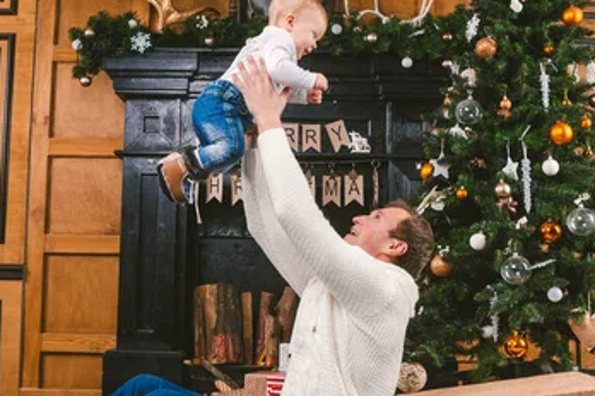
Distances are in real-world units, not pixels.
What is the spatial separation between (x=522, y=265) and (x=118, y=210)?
8.07 ft

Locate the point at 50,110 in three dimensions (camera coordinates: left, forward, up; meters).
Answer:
(1.52, 4.17, 0.54)

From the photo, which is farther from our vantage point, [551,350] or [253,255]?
[253,255]

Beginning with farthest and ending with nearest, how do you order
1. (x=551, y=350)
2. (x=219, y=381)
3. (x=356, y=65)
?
1. (x=356, y=65)
2. (x=219, y=381)
3. (x=551, y=350)

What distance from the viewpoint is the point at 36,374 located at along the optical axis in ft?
13.0

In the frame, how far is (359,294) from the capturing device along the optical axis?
5.34 feet

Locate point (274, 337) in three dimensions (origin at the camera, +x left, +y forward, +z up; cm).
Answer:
(13, 369, -75)

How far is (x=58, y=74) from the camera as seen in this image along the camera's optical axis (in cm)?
422

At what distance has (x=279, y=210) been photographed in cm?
157

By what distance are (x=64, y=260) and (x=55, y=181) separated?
19.1 inches

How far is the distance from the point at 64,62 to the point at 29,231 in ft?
3.50

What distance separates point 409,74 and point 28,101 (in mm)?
2318

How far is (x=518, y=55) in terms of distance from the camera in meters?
2.91

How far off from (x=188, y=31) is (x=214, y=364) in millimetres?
1855

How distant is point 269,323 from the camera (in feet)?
12.2

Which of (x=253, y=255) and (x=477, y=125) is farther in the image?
(x=253, y=255)

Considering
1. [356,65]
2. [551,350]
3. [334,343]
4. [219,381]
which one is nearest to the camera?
[334,343]

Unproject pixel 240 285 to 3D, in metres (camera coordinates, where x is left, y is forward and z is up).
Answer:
(0.34, 4.04, -0.52)

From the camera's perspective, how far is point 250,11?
13.5ft

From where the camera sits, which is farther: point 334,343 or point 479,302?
point 479,302

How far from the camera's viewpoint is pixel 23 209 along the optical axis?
162 inches

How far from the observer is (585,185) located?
2751mm

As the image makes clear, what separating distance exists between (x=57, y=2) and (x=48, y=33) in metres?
0.21
